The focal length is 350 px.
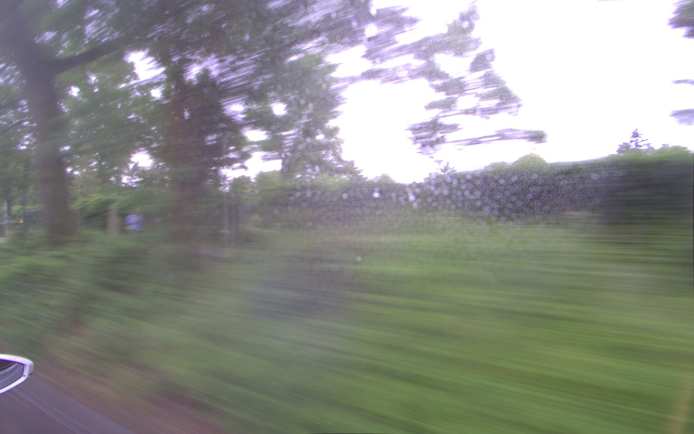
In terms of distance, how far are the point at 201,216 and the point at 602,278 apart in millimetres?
4168

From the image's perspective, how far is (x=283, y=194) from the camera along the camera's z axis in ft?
43.3

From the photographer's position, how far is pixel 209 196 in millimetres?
4931

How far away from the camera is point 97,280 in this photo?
4.48 metres

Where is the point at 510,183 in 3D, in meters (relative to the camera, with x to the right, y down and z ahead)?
(4.18, -1.00, 9.09)

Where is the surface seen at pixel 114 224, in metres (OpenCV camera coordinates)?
(-13.29, 0.02, 20.23)

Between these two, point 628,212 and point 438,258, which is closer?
point 438,258

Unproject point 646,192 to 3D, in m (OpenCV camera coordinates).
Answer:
(6.42, -0.65, 7.62)

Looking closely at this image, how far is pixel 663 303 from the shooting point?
4.82m

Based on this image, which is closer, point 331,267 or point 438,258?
point 438,258

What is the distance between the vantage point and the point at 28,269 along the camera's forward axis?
5.56m

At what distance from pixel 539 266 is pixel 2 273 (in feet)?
23.7

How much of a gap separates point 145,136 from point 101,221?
20140mm

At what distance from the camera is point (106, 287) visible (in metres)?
3.98

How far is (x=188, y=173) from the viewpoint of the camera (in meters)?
4.29

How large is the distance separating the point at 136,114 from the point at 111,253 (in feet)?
5.91

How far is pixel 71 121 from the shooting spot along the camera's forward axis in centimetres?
656

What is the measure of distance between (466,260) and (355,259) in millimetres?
833

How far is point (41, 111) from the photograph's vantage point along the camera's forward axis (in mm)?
6528

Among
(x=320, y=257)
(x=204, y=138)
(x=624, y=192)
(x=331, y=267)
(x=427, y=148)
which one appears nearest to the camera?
(x=320, y=257)

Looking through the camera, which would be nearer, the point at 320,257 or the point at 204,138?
the point at 320,257

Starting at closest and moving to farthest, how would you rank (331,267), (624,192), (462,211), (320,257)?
(320,257), (331,267), (624,192), (462,211)

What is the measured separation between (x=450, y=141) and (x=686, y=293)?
23.3 feet
